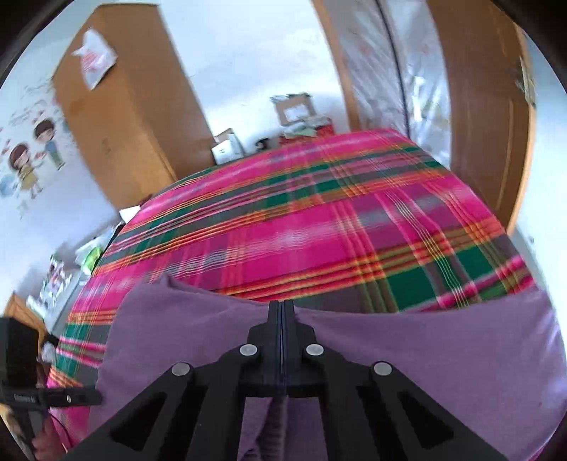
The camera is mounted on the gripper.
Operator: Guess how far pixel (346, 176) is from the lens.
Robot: 32.2 centimetres
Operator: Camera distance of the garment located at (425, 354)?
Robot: 10.6 centimetres
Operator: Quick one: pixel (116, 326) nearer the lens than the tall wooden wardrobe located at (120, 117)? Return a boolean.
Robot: true
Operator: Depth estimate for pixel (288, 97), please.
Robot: 109.4 centimetres
